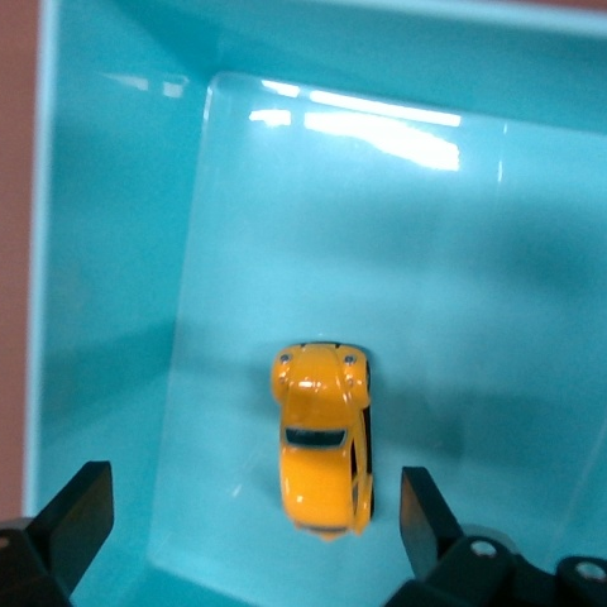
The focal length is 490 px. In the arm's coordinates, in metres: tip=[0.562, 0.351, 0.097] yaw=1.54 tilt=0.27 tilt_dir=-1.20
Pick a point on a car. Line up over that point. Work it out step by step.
Car: at (323, 436)
Spot straight below the gripper: (303, 412)
Offset right in the image ≈ 0.009 m
Offset up in the image ≈ -0.010 m
Image right, in the arm's axes = (cos(yaw), sin(yaw)) = (cos(1.54), sin(1.54)) = (0.031, 1.000)
Image up, in the arm's axes = (-sin(yaw), cos(yaw)) = (-1.000, 0.031)
Move = offset right × image right + offset up × image up = 0.009 × (0.031, 1.000) + (-0.010) × (-1.000, 0.031) = (0.010, 0.009) m
New position = tip + move = (0.562, 0.351) + (0.010, 0.009) = (0.572, 0.360) m
Distance to move = √(0.010² + 0.009²) = 0.013 m
Lined up to begin with (within 0.02 m)? 0.013 < 0.02, so yes
